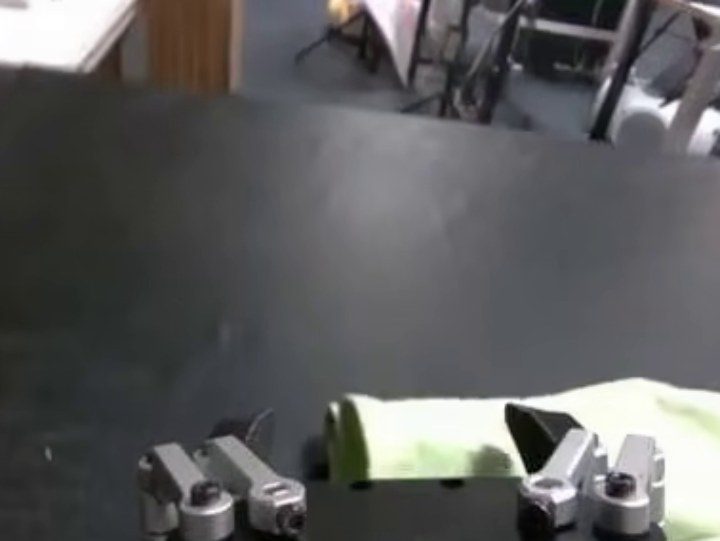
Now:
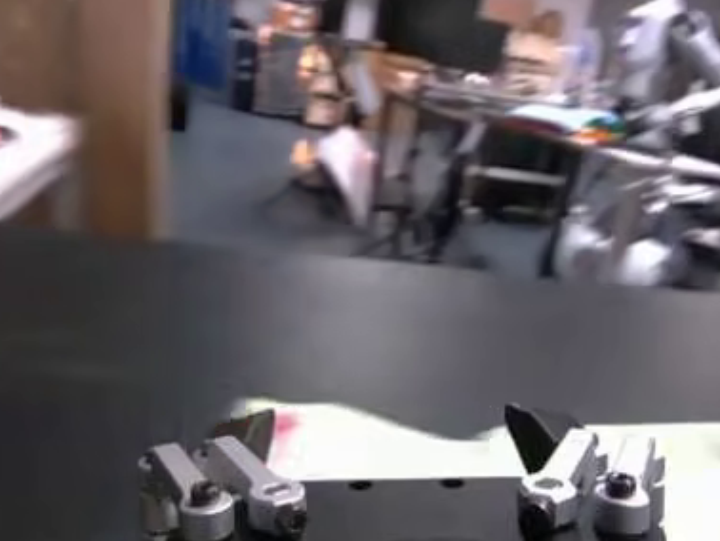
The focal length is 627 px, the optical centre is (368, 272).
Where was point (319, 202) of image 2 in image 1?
[357, 54]
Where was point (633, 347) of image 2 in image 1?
out of view
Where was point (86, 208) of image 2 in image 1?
[154, 57]
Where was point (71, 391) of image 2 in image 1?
[265, 262]
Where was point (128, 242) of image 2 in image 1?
[256, 101]
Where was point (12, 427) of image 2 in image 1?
[225, 298]
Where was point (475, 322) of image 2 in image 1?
[621, 199]
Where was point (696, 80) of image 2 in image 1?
out of view
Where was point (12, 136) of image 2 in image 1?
out of view
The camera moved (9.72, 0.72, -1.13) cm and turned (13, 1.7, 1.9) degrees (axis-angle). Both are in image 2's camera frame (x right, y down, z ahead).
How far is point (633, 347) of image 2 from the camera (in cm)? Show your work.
Match in image 1: out of view, so can't triangulate
Depth by eye ~ 50.8 cm
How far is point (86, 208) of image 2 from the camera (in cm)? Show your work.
Match in image 1: (154, 57)
Lens distortion: small
Corrected for the turn = (154, 57) rotated by (-13, -1.7, -1.9) degrees = (139, 213)
Shift in x = 139 - 86 = 53 px
Pixels from centre = 139 - 368 = -229 px
Depth = (focal length * move right - pixels from centre * move ahead) / shift = (627 * 9.72 - (-229) * (-1.13)) / 53 = (6094.44 - 258.77) / 53 = 5835.67 / 53 = 110.1 cm
